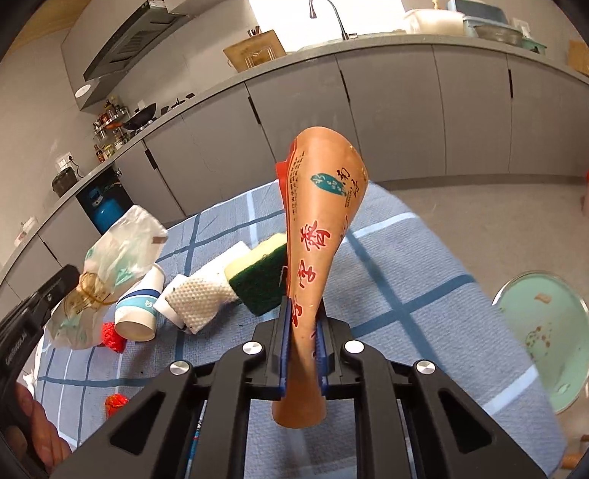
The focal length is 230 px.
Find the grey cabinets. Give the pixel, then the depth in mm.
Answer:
[374, 101], 842 mm

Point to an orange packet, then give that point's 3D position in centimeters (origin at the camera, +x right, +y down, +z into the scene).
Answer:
[320, 223], at (1.2, -0.7, 10.5)

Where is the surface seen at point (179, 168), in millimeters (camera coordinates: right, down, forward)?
(-718, -445, 1299)

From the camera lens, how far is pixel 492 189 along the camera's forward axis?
88.2cm

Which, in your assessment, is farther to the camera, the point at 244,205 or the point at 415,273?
the point at 244,205

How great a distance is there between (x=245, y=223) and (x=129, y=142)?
150.1 centimetres

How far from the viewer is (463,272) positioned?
0.17 m

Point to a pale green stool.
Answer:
(545, 337)

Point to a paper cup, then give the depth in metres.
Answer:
(140, 311), 0.207 metres

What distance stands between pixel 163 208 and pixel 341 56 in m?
1.53

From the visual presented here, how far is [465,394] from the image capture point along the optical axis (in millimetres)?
45

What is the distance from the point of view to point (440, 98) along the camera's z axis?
730 mm

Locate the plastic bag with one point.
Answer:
(115, 261)

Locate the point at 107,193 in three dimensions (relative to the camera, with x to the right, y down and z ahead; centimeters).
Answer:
(-153.7, -38.8, 144.8)

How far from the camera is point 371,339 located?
0.16 metres

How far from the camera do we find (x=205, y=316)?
20.0 centimetres

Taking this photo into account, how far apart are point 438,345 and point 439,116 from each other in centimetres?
105.0

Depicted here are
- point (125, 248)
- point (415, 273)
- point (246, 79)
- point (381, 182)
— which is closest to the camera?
point (125, 248)

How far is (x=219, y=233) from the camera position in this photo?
1.131ft

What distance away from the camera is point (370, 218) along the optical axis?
26.2cm

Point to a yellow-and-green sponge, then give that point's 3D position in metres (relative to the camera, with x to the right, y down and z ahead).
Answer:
(260,277), at (-0.028, 0.031, 0.191)

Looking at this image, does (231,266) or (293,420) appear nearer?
(293,420)

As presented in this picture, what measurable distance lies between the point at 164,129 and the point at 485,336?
1.53 m
